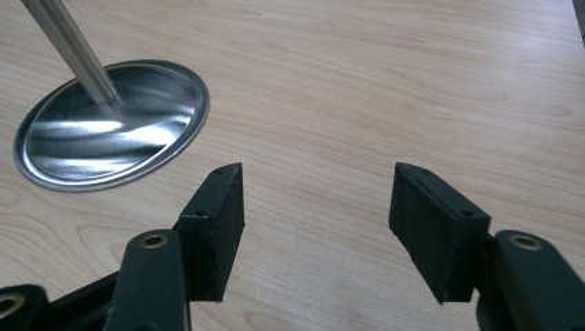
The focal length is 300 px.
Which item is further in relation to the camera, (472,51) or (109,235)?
(472,51)

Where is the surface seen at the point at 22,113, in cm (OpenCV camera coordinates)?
(-22.2, -4.3, 24.6)

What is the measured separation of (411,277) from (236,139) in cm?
14.3

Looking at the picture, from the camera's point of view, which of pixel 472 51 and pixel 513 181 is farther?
pixel 472 51

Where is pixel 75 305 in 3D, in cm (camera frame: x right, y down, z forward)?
(-4.4, 2.8, 6.0)

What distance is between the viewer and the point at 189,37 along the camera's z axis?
30.8 cm

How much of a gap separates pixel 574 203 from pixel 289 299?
6.99 inches

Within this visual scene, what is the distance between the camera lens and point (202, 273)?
0.074 meters

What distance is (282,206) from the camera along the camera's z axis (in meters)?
0.184

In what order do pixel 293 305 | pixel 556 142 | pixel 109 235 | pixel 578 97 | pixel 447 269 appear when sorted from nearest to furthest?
pixel 447 269
pixel 293 305
pixel 109 235
pixel 556 142
pixel 578 97

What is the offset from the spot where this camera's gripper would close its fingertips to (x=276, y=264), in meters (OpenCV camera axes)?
(-0.017, 0.047, 0.050)

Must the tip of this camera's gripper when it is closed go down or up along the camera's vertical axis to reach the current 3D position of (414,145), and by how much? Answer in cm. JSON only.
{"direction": "up", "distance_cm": 2.0}

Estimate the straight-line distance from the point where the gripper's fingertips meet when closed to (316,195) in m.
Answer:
0.077

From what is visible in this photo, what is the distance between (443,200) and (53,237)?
20.9 cm

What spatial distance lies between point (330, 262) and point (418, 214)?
87mm

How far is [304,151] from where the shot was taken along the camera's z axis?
210 millimetres

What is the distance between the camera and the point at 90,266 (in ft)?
0.541

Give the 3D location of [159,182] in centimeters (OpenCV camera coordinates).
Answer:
(-8.8, 1.2, 19.8)

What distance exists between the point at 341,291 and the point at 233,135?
0.130m

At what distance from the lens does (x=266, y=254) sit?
0.166 meters

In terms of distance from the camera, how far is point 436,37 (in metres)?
0.291

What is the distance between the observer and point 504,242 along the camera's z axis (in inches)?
2.58

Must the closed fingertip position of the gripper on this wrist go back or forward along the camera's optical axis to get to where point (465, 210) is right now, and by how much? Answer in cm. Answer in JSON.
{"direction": "back", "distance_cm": 4.1}

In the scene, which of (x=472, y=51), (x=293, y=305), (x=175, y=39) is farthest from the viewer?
(x=175, y=39)

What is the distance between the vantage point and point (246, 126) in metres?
0.227

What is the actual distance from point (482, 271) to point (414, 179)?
2.9cm

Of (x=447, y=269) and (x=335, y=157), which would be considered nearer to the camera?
(x=447, y=269)
